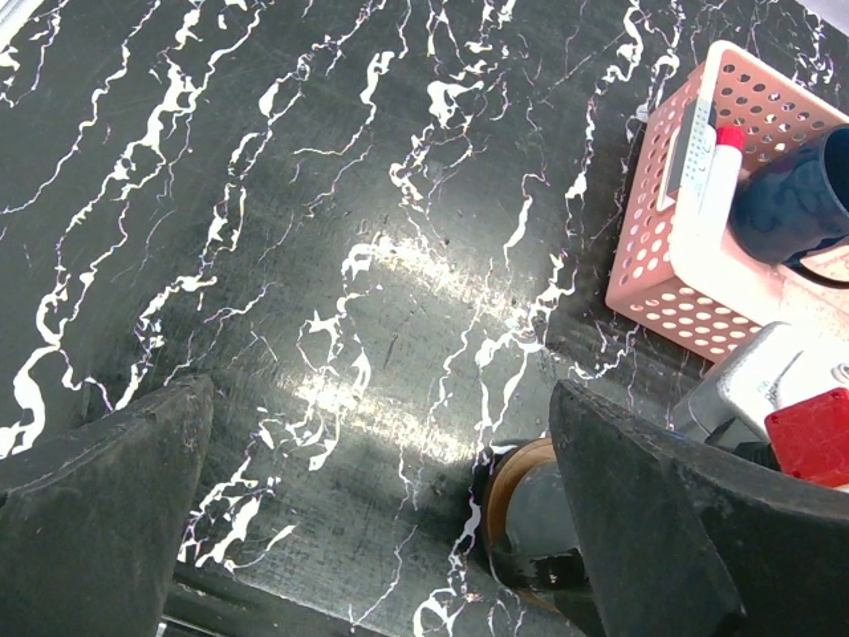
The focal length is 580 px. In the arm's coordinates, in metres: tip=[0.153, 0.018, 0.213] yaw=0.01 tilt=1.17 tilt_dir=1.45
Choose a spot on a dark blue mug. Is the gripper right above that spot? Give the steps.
Dark blue mug: pixel (821, 199)
Going straight down, the gripper lands at: (276, 444)
Offset right in the picture: about 0.369 m
Offset up in the picture: about 0.176 m
Picture right, in the arm's axes = (cos(yaw), sin(yaw)) = (cos(0.01), sin(0.01)) = (1.000, 0.010)
Picture up, in the arm's axes = (-sin(yaw), cos(yaw)) = (-0.010, 1.000)
Move = offset right * picture right + offset up * picture up = 0.369 * (1.000, 0.010) + 0.176 * (-0.010, 1.000) = (0.367, 0.180) m
Target = tip + move = (0.153, 0.018) + (0.367, 0.180) = (0.520, 0.198) m
Distance to move = sqrt(0.367^2 + 0.180^2) = 0.409 m
Lined up (within 0.02 m)? 0.409 >= 0.02, so no
